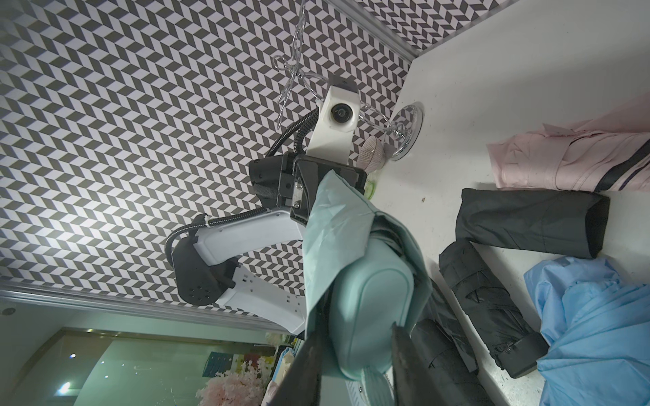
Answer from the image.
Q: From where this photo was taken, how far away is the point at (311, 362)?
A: Roughly 7.1 cm.
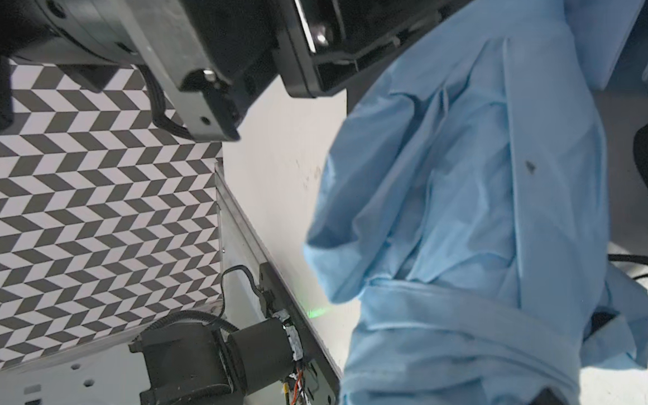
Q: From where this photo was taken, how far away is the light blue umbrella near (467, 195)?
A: Roughly 7.9 cm.
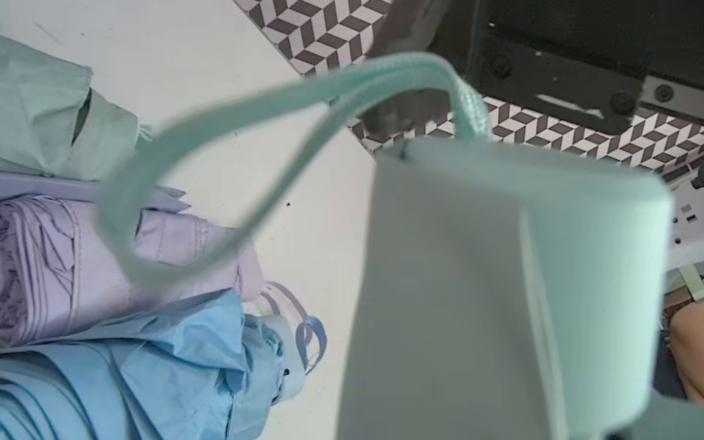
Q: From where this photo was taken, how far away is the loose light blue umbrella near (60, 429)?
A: Roughly 22.9 cm.
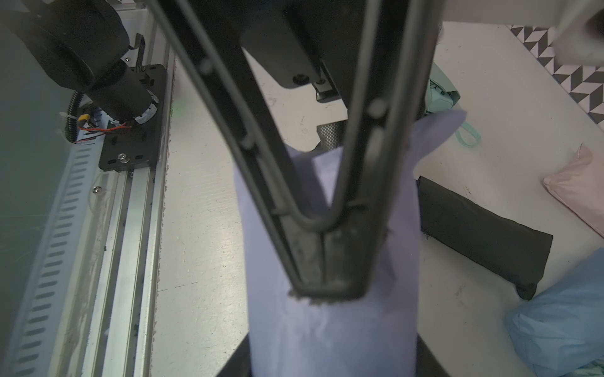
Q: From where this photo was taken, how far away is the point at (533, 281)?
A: Roughly 23.2 cm.
